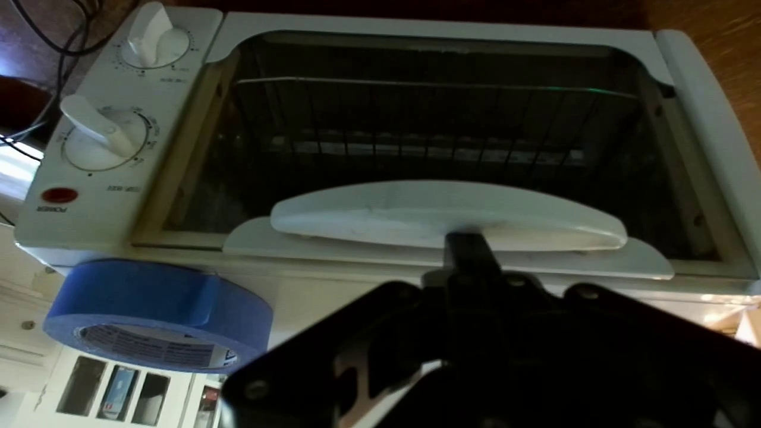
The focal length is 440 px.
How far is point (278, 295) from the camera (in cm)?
22.6
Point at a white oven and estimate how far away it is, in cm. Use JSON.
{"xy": [239, 112], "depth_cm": 28.7}
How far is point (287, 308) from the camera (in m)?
0.24
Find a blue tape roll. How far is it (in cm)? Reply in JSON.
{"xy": [157, 315], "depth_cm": 18.8}
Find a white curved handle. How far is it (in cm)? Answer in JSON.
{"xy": [91, 122], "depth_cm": 20.9}
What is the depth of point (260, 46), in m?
0.28
